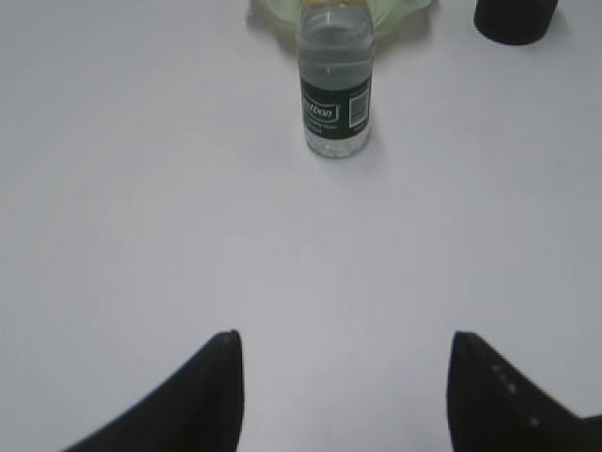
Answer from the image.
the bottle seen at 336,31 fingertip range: 0.290 metres
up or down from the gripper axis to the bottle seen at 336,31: up
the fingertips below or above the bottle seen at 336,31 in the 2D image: below
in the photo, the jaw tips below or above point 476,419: above
